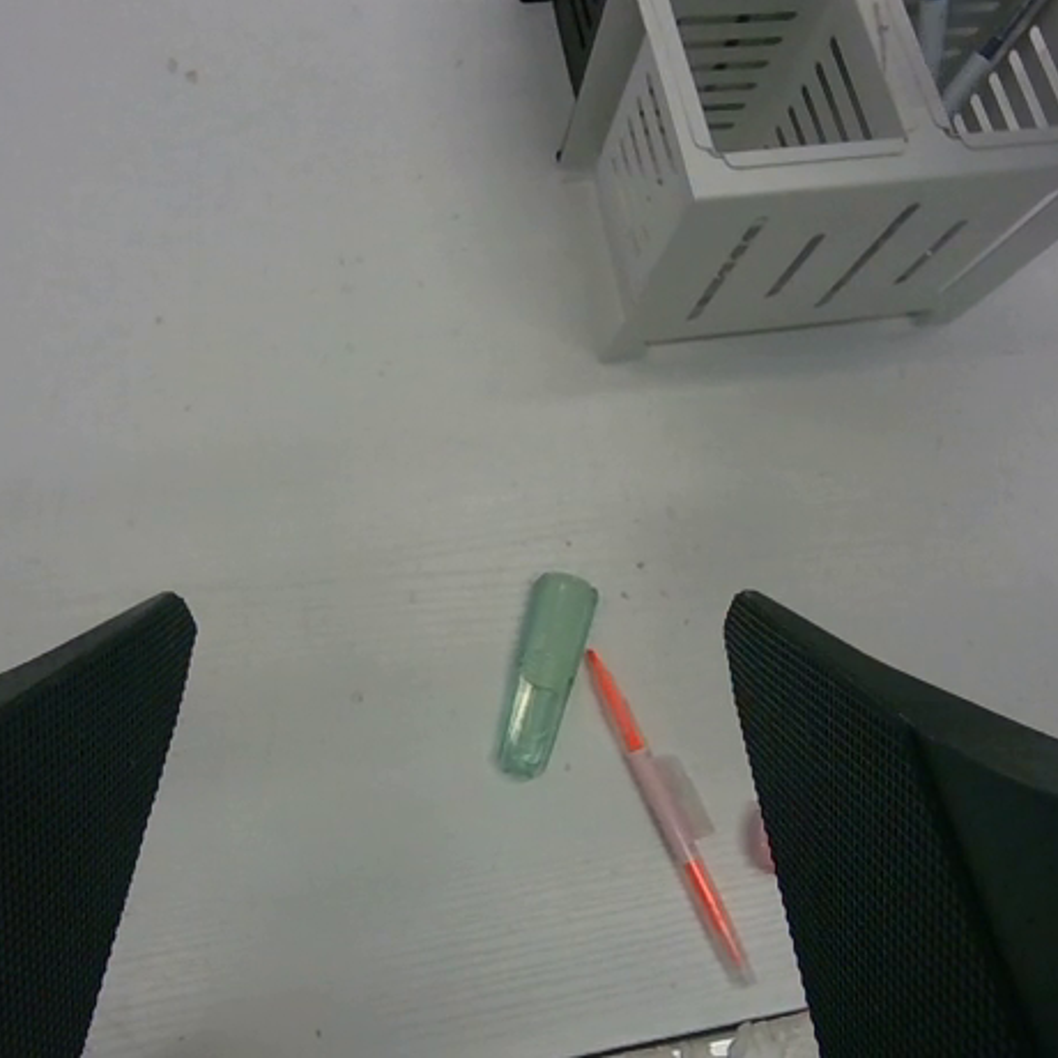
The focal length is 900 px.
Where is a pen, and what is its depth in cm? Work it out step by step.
Position in the image: (663, 806)
Endpoints: (591, 652), (747, 980)
Span in the image = √((747 - 591)² + (980 - 652)²) = 363 px
Actual span ≈ 14.3 cm
Distance = focal length · actual span / span in the image = 900 · 14.3 / 363 = 35.5 cm
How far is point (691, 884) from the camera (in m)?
0.363
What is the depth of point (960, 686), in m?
0.401
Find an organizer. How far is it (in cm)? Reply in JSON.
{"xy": [787, 173], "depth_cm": 30.6}
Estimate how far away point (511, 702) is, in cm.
36.8
